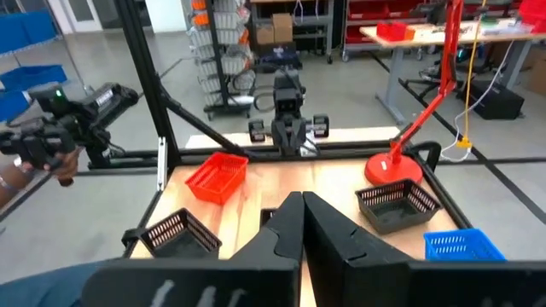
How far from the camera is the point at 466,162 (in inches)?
81.58

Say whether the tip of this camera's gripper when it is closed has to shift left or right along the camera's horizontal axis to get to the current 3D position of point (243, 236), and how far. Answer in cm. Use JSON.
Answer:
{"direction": "left", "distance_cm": 7.8}

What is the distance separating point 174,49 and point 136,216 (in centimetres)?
400.4

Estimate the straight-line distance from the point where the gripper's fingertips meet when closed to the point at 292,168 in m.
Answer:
0.702

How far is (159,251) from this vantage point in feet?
1.957

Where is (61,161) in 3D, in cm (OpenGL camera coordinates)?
(-42.7, -1.0, -55.4)

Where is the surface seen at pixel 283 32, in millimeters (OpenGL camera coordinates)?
(127, 1622, -3622)

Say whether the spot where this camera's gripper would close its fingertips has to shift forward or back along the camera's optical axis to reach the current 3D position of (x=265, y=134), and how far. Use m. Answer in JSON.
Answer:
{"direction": "forward", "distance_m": 0.546}

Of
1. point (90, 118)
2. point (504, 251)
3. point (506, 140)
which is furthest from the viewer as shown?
point (506, 140)

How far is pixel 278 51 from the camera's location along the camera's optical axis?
3.642 meters

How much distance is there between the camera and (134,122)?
9.462 ft

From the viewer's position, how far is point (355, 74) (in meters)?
3.617

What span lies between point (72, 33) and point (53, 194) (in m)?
4.685

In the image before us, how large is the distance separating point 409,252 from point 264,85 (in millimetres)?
2995

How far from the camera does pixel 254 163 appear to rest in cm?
83.9

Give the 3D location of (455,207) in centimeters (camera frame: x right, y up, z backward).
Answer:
(41.6, -11.6, -62.8)

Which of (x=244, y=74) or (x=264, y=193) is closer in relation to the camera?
(x=264, y=193)

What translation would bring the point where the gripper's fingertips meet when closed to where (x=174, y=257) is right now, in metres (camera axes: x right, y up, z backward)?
(-0.220, -0.195, -0.473)

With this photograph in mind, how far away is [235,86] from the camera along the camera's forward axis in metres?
2.826

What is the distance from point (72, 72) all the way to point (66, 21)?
6.398 ft

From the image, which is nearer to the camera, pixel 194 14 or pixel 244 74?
pixel 194 14

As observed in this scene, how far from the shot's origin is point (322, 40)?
13.755ft

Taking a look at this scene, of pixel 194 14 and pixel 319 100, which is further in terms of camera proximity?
pixel 319 100

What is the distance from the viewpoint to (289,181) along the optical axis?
0.763m

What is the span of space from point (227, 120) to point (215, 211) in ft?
6.843

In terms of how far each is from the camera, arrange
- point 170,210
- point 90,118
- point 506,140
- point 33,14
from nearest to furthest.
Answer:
point 170,210
point 90,118
point 506,140
point 33,14

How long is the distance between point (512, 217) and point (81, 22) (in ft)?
21.080
